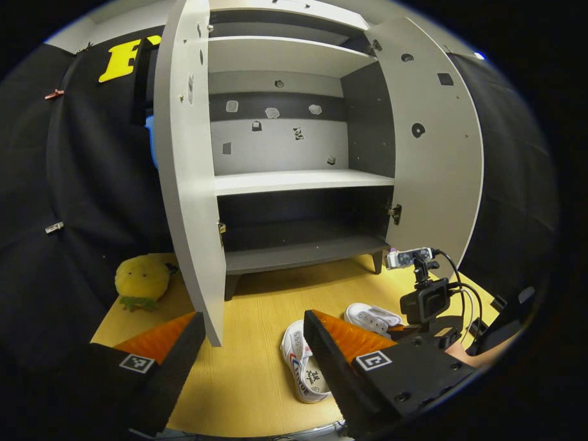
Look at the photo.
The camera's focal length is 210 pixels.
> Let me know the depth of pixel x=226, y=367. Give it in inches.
Maybe 11.7 in.
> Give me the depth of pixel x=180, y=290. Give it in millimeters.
Its depth is about 513 mm.
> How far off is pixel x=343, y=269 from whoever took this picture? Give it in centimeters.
Estimated at 66.5 cm.
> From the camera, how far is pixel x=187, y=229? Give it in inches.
I'd estimate 6.6 in.
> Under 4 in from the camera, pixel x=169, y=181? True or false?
false
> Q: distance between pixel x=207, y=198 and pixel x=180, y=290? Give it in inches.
roughly 16.3 in
